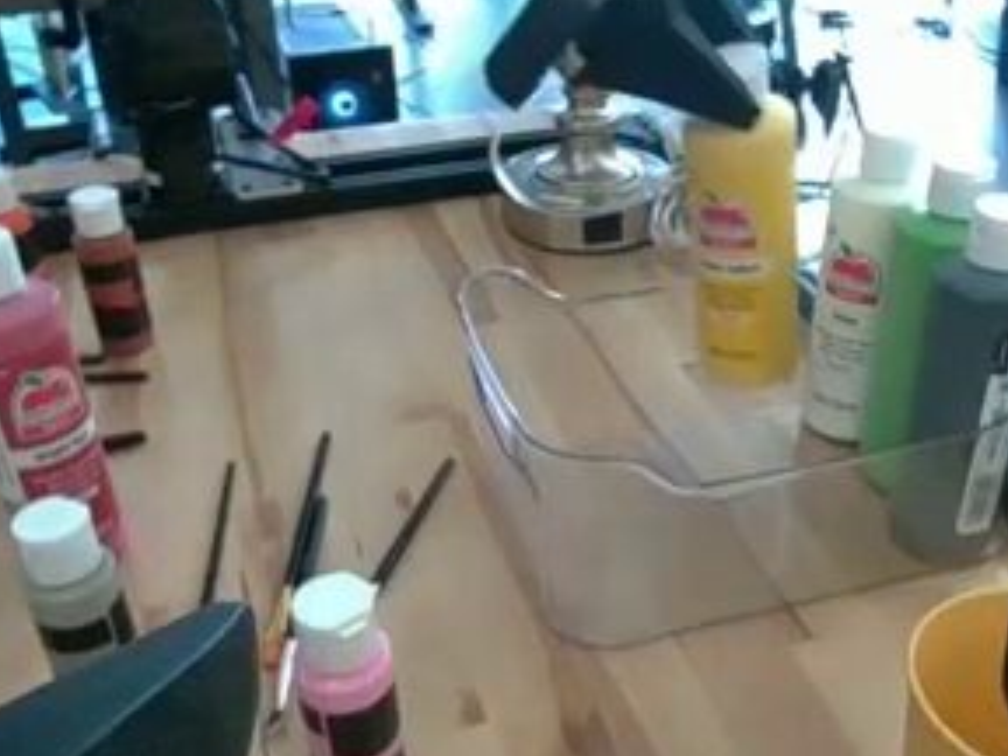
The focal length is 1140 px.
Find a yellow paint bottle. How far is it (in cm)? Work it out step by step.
Pixel: (736, 159)
Edges: (734, 46), (748, 382)
Size in the image = √((748 − 734)² + (382 − 46)²) = 336 px
Actual size ≈ 16.1 cm
Depth = focal length × actual size ÷ size in the image = 1140 × 16.1 ÷ 336 = 54.6 cm
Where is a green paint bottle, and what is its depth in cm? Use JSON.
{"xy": [936, 229], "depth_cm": 48.9}
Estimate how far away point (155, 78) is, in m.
0.76
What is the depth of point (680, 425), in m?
0.62
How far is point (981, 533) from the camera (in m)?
0.52
